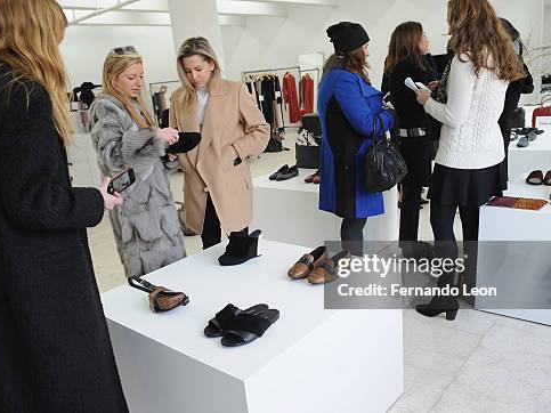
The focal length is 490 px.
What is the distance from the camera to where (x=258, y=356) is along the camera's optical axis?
1.29 m

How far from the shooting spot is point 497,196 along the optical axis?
101 inches

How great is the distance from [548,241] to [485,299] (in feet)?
1.47

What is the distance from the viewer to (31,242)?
3.54ft

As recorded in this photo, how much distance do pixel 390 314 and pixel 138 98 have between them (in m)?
1.34

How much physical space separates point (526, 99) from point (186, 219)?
6.06 meters

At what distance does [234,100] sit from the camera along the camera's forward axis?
2.37 metres

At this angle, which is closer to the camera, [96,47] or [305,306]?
[305,306]

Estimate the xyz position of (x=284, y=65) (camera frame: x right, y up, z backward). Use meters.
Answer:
(0.23, 3.56, -12.40)

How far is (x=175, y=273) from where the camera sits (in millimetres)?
1923

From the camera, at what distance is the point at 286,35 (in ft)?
39.7

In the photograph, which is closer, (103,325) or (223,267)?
(103,325)

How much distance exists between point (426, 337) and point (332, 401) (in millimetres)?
1009

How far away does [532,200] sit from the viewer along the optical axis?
8.15 feet

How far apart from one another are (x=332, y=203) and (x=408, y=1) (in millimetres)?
8518

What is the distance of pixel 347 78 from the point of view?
7.57 ft

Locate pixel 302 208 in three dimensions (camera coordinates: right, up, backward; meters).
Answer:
(0.19, -0.01, -3.40)

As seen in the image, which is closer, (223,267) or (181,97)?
(223,267)

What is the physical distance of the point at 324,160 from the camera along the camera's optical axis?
2624 millimetres

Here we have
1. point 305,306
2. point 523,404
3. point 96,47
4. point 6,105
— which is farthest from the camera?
point 96,47

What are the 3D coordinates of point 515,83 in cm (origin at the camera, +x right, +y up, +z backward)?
(117, 60, -243)

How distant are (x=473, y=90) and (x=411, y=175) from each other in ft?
2.81

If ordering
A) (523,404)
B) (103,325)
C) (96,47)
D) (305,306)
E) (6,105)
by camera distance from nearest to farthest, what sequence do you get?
(6,105) → (103,325) → (305,306) → (523,404) → (96,47)
